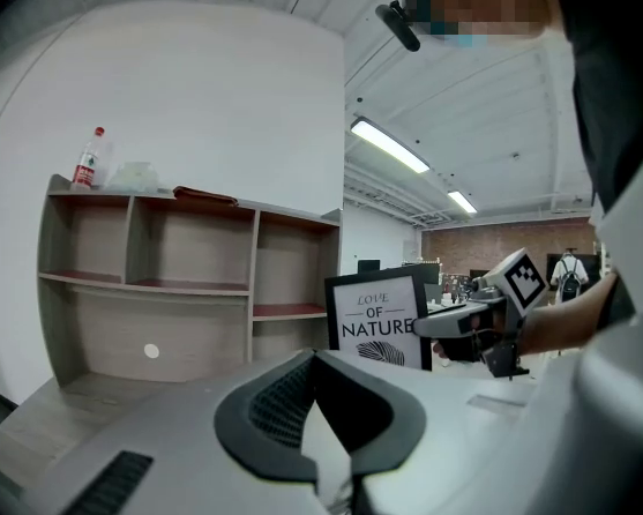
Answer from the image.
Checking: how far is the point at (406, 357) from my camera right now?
About 22.0 cm
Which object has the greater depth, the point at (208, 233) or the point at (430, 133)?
The point at (430, 133)
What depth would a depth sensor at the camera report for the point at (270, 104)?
About 56.3 cm
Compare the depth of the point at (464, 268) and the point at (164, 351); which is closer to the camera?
The point at (164, 351)
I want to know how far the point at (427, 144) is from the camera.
About 217.9 cm
